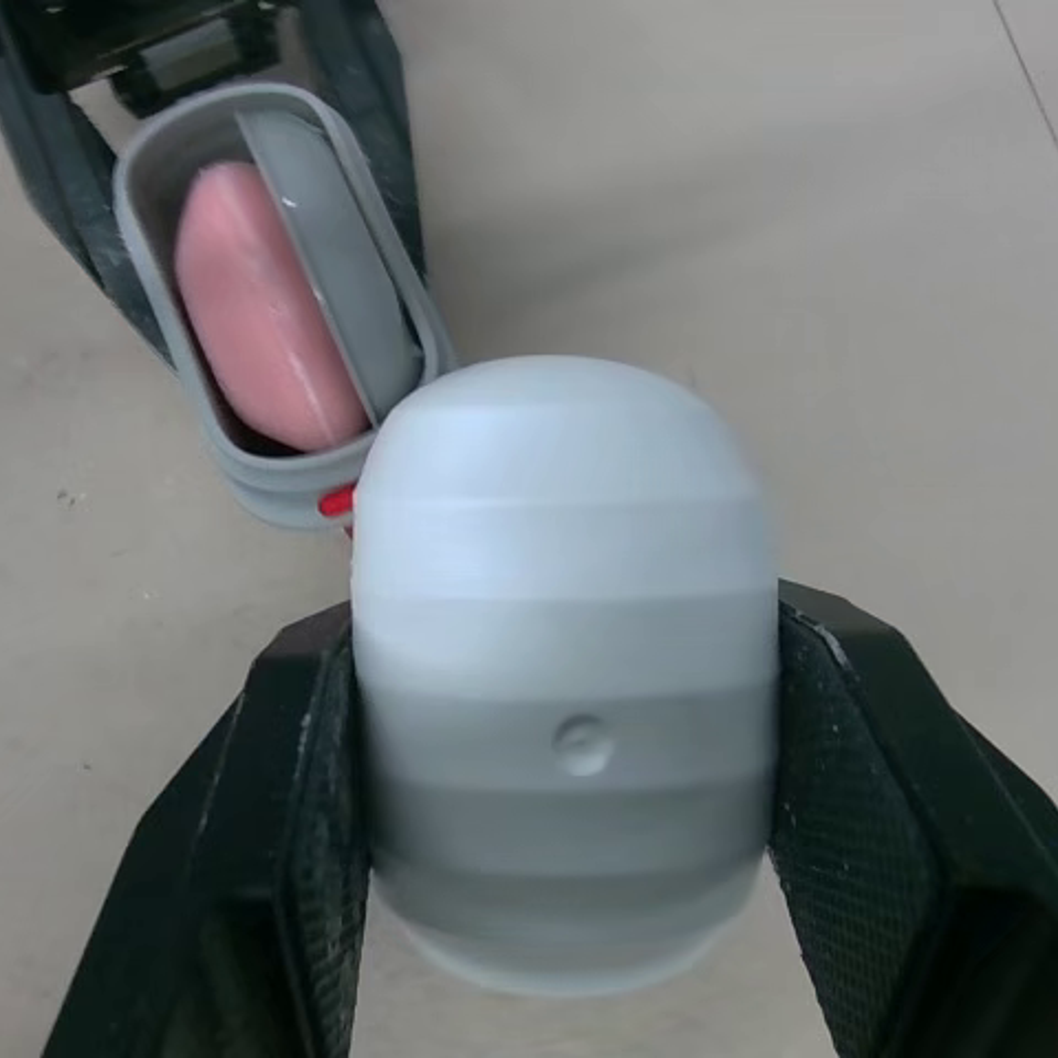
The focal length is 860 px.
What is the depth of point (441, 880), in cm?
7.7
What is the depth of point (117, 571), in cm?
20.7
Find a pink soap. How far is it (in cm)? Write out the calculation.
Position in the image: (247, 296)
Edge pixels: (196, 178), (314, 451)
Size in pixels = sqrt((314 - 196)**2 + (451 - 178)**2) = 297 px
Real size ~ 4.7 cm
Depth = focal length * real size / size in pixels = 860 * 4.7 / 297 = 13.6 cm
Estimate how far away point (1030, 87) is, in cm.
25.0
